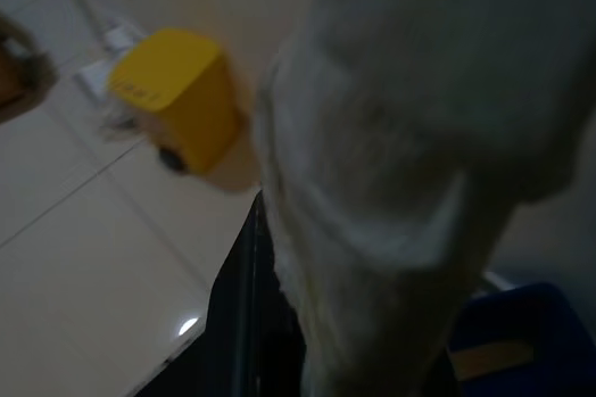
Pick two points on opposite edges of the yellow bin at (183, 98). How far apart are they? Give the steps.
Actual size ≈ 23.4 cm
Edge pixels: (145, 130), (226, 64)
Apparent size = √((226 - 145)² + (130 - 64)²) = 104 px
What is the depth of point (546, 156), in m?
0.046
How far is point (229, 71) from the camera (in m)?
1.005
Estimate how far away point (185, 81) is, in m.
0.923
